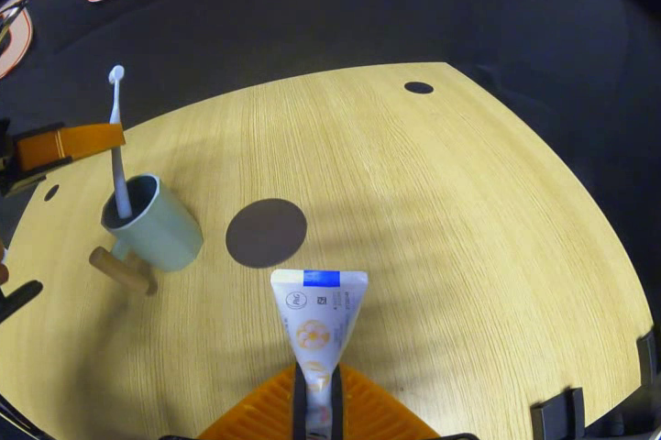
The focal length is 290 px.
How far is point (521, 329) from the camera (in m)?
0.202
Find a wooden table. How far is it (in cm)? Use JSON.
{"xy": [457, 228], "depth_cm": 26.7}
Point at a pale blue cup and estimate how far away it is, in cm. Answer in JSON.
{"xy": [159, 228], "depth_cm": 24.2}
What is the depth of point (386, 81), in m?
0.443
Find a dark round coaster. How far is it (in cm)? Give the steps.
Location: (266, 233)
Opposite edges: (230, 253), (303, 212)
Size in the image = sqrt((303 - 230)^2 + (253 - 212)^2) = 84 px
Physical size: about 9.0 cm
Depth = focal length * physical size / size in the image = 290 * 9.0 / 84 = 31.1 cm
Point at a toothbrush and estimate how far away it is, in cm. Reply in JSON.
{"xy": [117, 168], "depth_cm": 20.0}
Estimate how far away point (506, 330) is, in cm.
20.5
